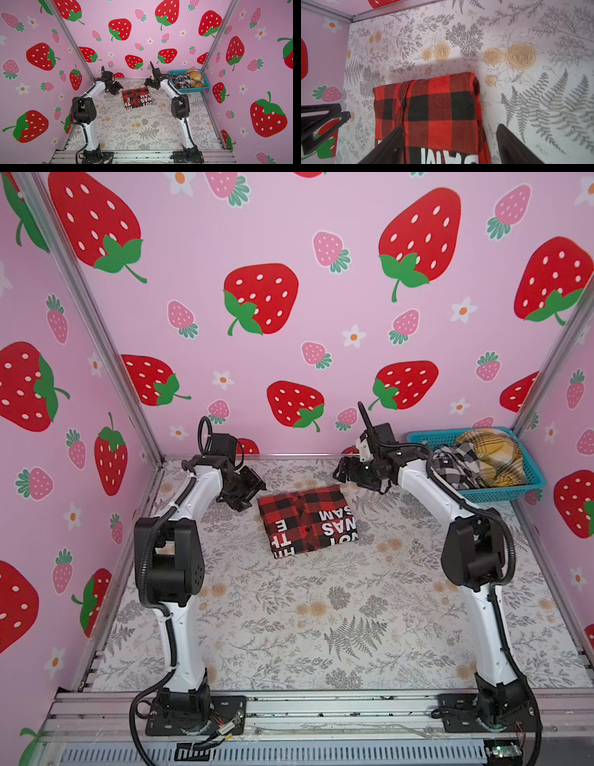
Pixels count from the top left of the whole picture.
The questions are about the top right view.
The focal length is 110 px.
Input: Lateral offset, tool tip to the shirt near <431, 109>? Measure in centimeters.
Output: 3 cm to the left.
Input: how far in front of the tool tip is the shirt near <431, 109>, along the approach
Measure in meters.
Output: Roughly 0.08 m ahead of the tips.
